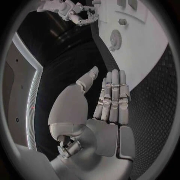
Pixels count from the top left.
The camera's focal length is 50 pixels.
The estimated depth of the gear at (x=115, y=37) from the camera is 5 inches.
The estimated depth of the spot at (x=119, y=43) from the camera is 5 inches.
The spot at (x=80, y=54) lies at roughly 40 inches from the camera.
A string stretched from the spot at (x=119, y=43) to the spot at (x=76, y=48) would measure 52 inches.
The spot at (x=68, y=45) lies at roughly 41 inches from the camera.
